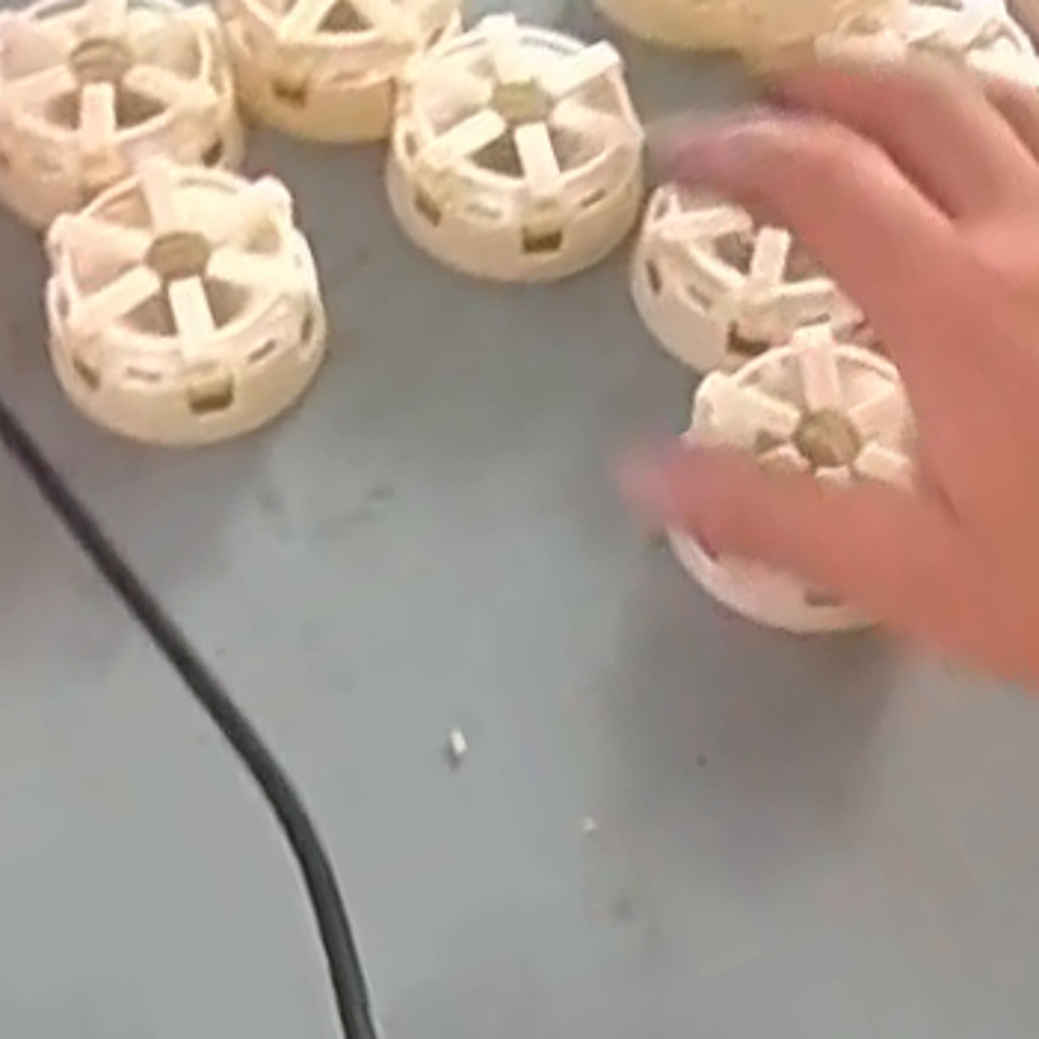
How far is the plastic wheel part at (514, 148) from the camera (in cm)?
48.3
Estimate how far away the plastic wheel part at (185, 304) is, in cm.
45.2
